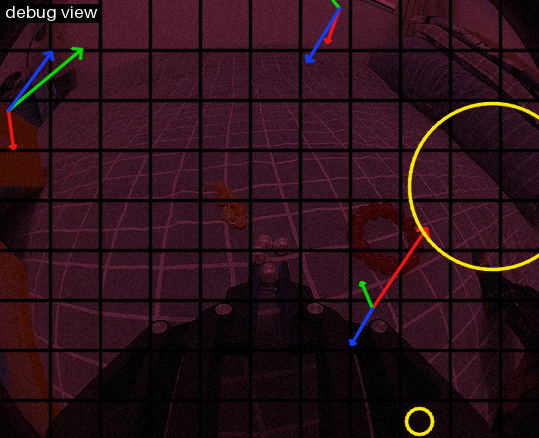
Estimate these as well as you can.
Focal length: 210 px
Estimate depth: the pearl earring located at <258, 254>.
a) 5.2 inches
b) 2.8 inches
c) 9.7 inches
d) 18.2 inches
a)

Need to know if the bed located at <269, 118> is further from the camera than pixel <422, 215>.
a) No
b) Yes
b)

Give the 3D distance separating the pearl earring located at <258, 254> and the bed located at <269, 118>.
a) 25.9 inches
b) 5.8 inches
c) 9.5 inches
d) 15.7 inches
c)

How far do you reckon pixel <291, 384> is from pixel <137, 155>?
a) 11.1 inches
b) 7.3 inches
a)

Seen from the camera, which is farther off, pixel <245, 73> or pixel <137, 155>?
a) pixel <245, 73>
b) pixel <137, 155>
a)

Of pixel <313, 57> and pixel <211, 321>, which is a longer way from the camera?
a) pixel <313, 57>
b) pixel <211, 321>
a)

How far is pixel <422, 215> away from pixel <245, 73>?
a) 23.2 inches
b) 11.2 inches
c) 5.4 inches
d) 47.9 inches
a)

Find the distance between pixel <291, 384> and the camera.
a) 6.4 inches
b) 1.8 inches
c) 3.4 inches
c)

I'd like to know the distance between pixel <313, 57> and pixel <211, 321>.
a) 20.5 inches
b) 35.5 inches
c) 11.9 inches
b)

